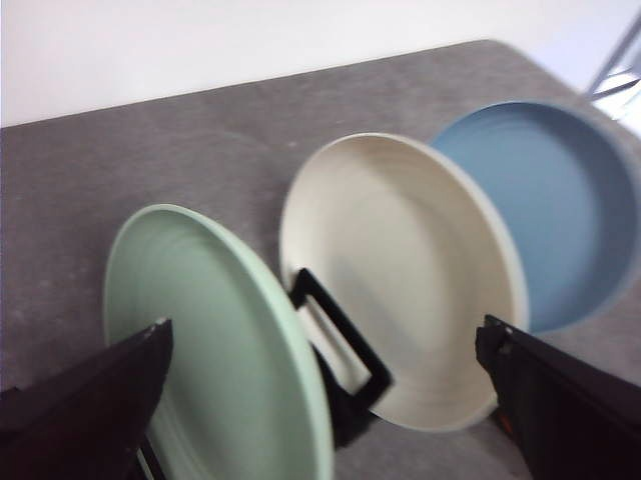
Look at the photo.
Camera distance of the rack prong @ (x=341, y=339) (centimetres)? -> 35.5 centimetres
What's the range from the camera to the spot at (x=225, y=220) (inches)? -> 18.5 inches
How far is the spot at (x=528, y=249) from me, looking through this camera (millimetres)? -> 398 millimetres
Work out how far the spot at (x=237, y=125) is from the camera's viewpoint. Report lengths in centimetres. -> 57.1 centimetres
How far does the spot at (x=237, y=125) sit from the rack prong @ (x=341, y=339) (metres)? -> 0.334 metres
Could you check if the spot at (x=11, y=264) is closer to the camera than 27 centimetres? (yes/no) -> no
